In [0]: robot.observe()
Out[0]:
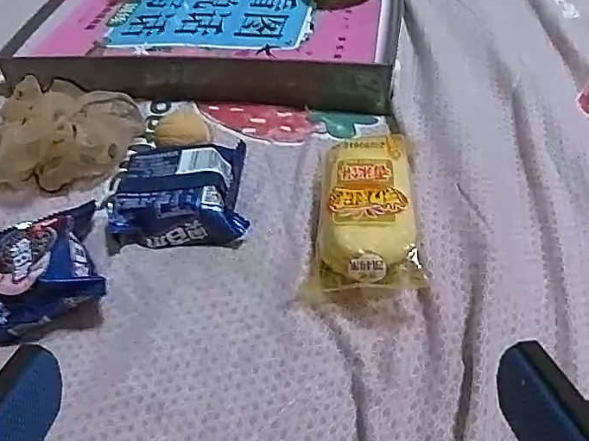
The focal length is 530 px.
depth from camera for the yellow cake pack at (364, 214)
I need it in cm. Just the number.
23
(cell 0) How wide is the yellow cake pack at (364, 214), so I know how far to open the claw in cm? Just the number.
4
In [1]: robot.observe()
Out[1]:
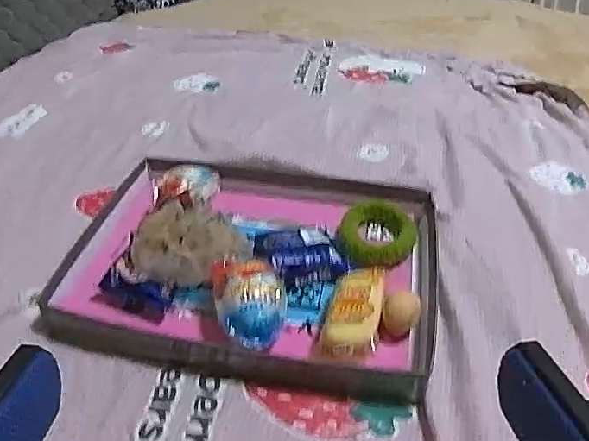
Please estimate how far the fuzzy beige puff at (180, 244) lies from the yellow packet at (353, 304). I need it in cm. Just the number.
14
